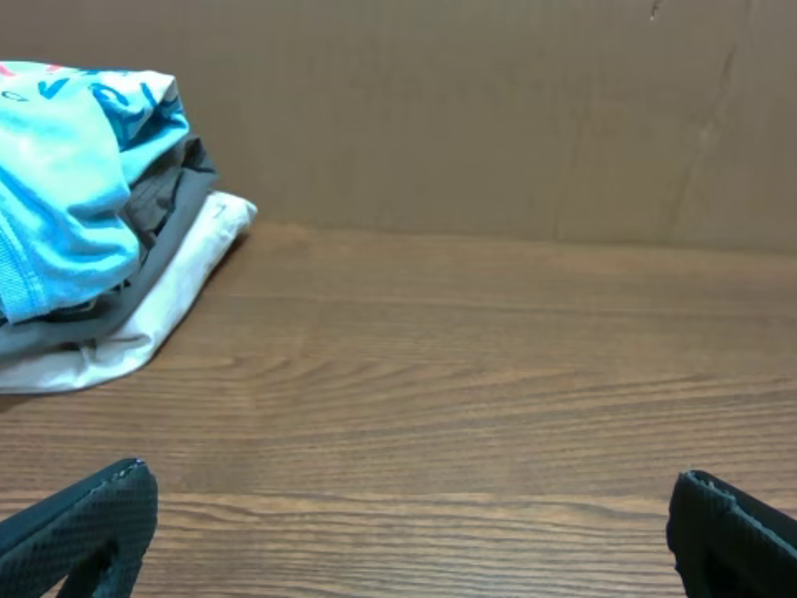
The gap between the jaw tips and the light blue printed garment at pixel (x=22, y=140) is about 0.33 meters.
